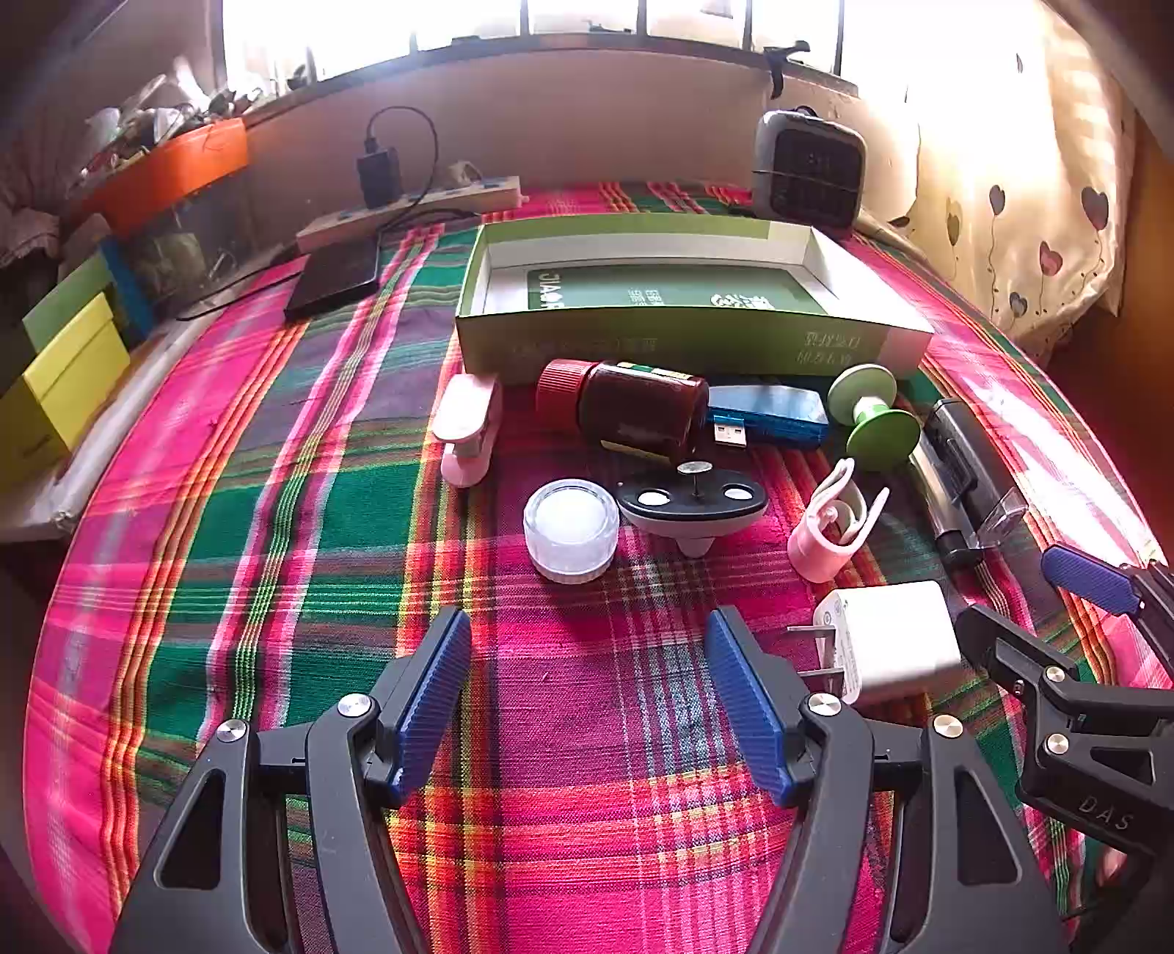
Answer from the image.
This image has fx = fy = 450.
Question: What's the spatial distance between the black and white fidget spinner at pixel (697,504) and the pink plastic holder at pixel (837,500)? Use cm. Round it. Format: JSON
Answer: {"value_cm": 5}

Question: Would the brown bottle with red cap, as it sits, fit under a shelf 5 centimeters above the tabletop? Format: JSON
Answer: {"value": true}

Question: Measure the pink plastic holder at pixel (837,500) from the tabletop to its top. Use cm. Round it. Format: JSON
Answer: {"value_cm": 2}

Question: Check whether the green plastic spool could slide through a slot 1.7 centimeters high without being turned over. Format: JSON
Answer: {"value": false}

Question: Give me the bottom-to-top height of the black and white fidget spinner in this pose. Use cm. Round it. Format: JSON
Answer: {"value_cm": 2}

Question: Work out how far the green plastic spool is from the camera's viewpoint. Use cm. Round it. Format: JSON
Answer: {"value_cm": 14}

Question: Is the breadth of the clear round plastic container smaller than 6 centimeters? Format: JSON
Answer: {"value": true}

